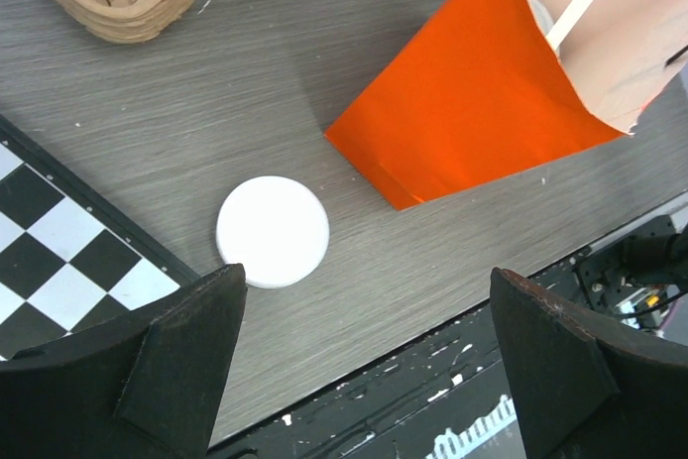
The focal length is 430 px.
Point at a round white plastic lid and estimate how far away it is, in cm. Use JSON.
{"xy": [273, 226], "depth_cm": 35.5}
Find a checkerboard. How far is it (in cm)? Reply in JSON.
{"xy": [51, 275], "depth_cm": 30.9}
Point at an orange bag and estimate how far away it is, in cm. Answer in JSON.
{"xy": [471, 112], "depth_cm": 27.2}
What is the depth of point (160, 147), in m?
0.369
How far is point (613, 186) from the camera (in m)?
0.581
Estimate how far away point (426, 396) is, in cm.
43.2
